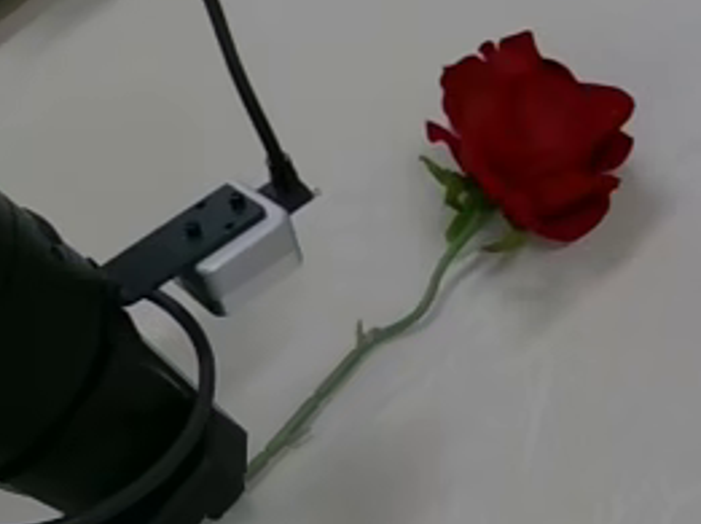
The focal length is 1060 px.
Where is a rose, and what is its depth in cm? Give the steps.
Position in the image: (546, 151)
Edge pixels: (444, 81), (614, 188)
Span in the image = √((614 − 444)² + (188 − 81)²) = 201 px
True span ≈ 8.7 cm
Distance from the camera = focal length × true span ÷ span in the image = 1060 × 8.7 ÷ 201 = 45.9 cm
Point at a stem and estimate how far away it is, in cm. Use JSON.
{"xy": [369, 342], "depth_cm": 47.8}
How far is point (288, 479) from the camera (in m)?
0.46
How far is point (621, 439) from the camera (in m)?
0.41
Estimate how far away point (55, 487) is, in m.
0.35
